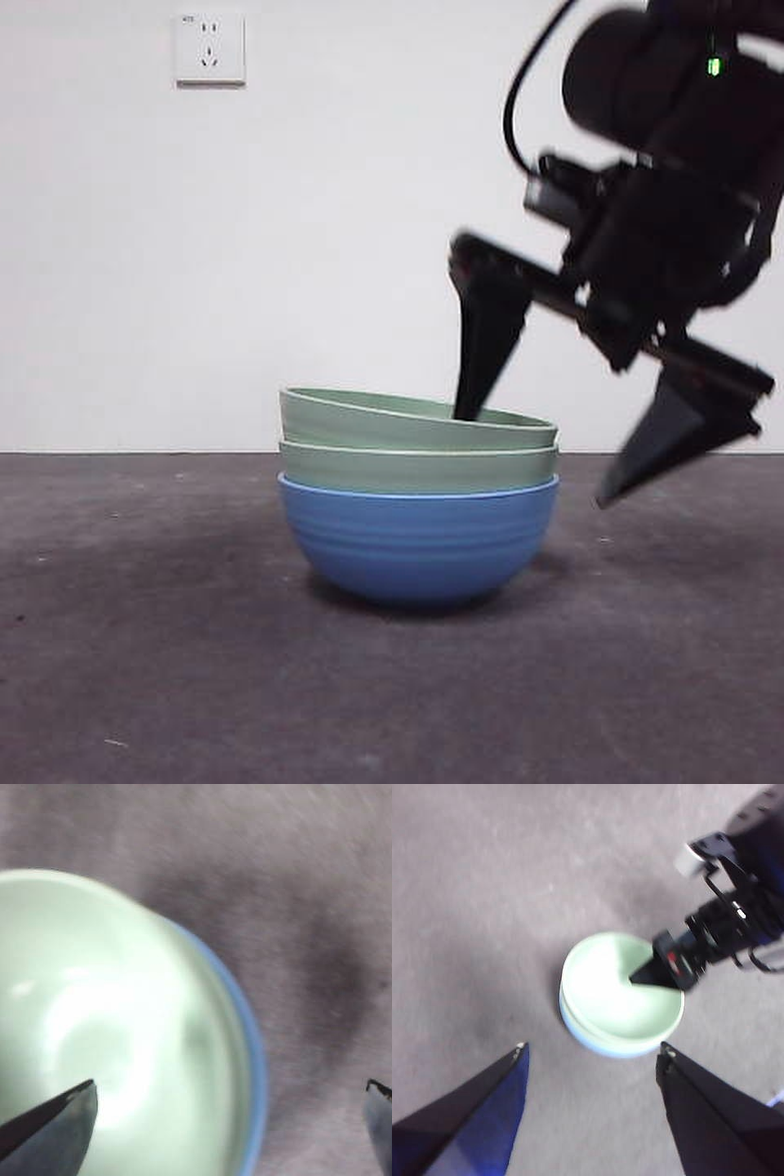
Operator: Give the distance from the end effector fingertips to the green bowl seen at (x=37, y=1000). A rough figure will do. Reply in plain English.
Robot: Distance from the fingertips to the green bowl seen at (x=37, y=1000): 4 in.
